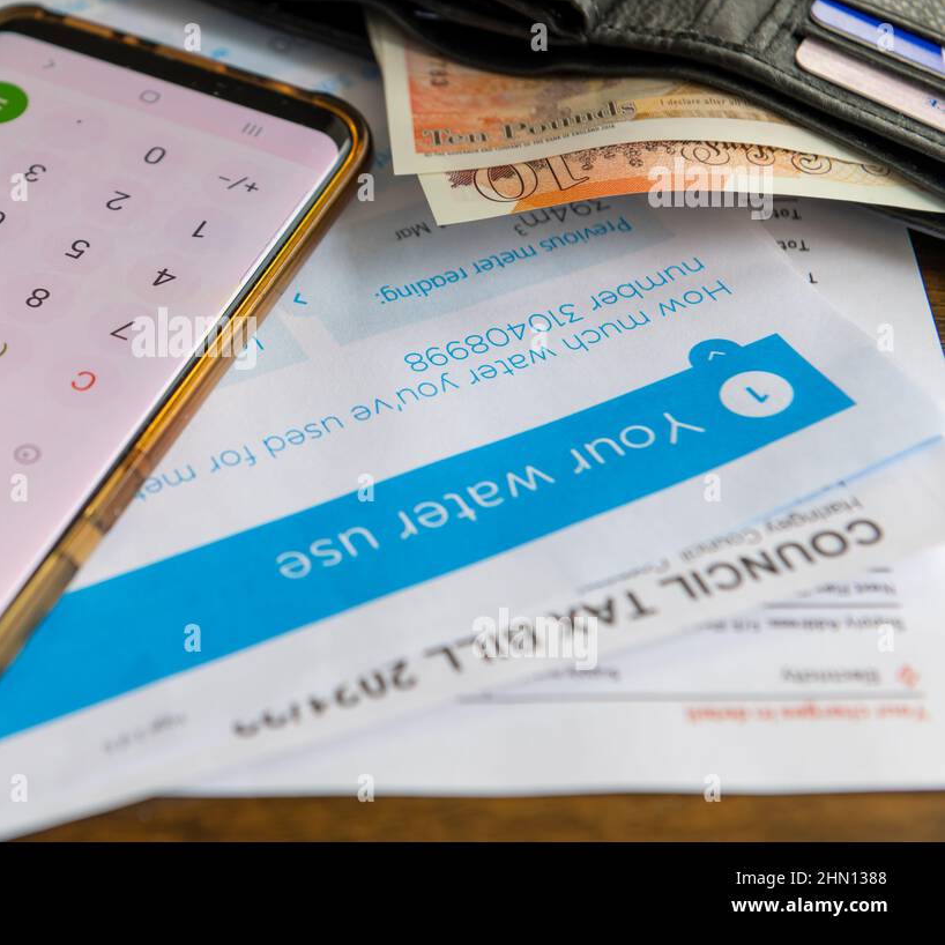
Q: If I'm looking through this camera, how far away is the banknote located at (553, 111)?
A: Roughly 39.6 centimeters.
